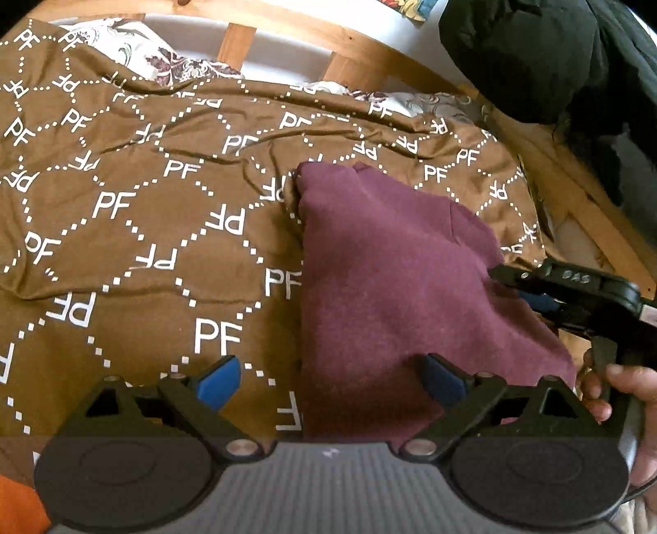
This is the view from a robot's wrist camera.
the wooden bed rail @ [290, 25] distance to camera (inches):
13.9
front-most of pixel [103, 131], pixel [251, 55]:
pixel [103, 131]
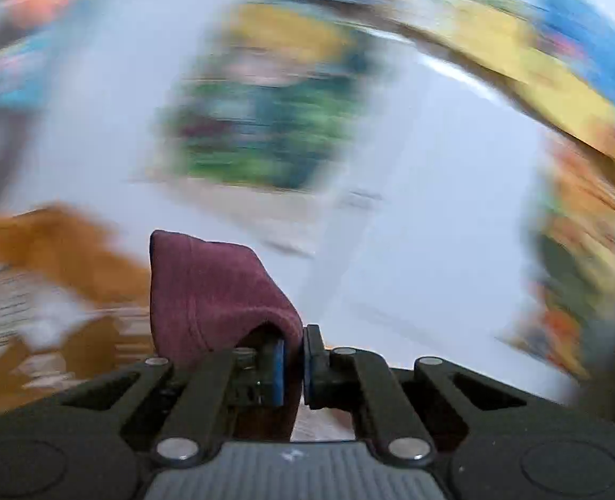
pixel [25, 222] distance to camera (inches):
14.7
